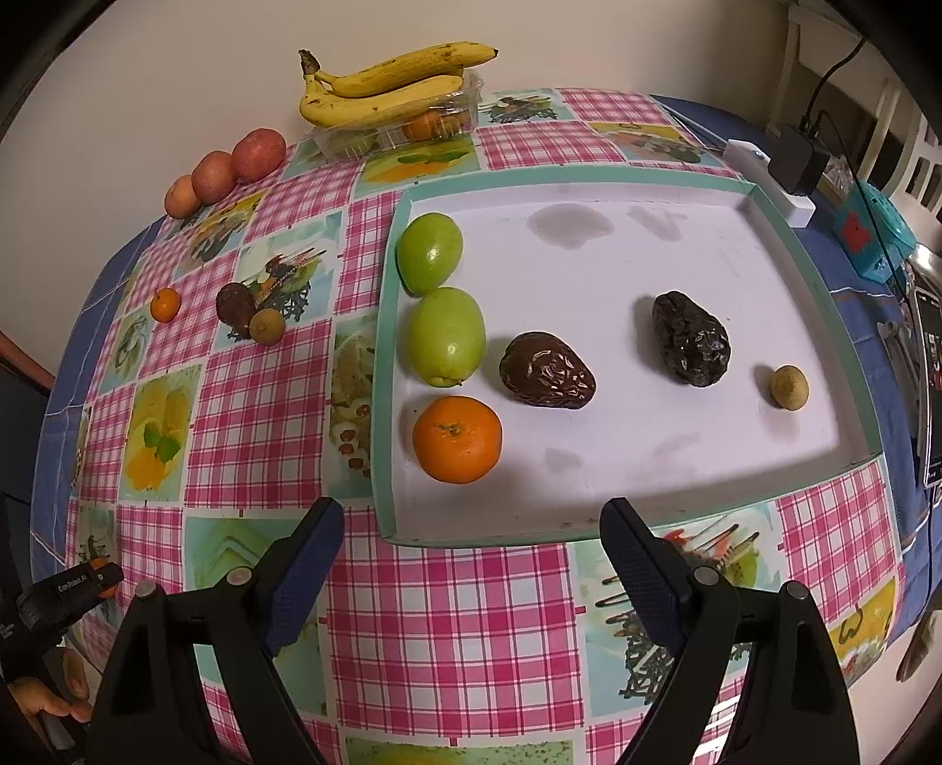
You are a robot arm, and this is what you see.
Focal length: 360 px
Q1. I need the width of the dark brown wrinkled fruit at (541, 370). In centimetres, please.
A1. 4.3 centimeters

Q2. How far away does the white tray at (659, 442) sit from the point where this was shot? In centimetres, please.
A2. 16.0 centimeters

